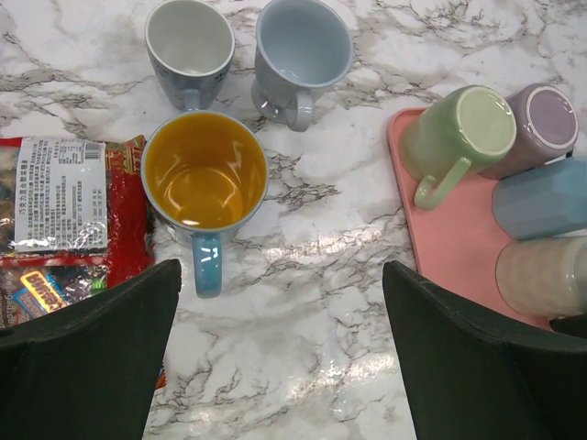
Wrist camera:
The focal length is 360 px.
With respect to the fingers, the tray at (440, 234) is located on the right.
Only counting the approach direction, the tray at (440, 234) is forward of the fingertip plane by 17.6 cm.
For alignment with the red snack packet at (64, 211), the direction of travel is left.
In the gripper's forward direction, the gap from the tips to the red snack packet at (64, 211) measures 10.2 cm.
